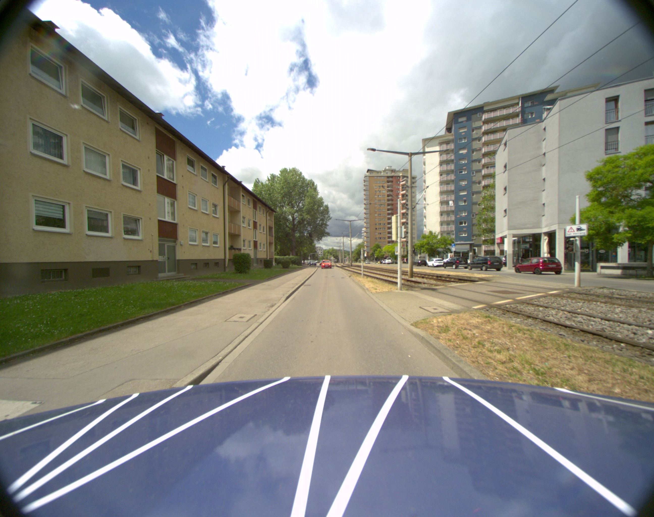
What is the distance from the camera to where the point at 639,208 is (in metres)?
13.3

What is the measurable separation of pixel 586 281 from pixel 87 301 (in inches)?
894

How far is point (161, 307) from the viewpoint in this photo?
711cm

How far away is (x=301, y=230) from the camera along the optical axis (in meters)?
48.3

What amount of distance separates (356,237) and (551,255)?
2992 centimetres

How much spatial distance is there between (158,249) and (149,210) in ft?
7.96

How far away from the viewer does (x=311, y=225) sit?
180ft

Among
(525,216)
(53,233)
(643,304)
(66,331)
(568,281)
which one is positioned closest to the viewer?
(66,331)

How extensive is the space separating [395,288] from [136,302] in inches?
395

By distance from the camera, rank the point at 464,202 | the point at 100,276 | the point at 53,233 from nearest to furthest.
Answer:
1. the point at 53,233
2. the point at 100,276
3. the point at 464,202

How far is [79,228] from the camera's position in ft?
32.0

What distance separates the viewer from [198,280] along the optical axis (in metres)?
15.4

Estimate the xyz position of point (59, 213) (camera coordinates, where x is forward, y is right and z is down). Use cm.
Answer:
(913, -1067, -188)

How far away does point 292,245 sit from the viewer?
5016 cm

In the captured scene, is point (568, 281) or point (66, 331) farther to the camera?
point (568, 281)

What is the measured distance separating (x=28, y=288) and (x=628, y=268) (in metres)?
35.2

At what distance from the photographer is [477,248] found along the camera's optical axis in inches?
2367

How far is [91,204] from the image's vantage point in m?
10.2

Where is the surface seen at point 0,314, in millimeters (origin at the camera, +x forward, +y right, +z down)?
(5480, -7826, 1271)

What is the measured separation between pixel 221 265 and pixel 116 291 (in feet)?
42.3

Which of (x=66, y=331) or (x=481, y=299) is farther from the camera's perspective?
(x=481, y=299)

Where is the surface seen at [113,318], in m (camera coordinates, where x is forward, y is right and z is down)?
(5.77, -5.40, 1.44)

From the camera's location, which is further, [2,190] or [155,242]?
[155,242]
